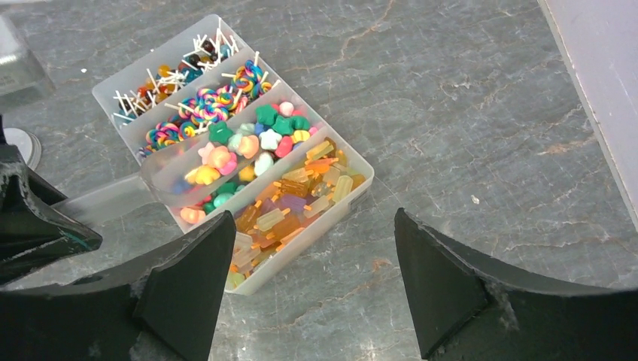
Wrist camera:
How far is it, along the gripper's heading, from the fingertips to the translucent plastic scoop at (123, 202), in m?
0.075
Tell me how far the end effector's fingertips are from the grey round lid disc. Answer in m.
0.447
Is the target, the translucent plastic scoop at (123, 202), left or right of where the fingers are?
left
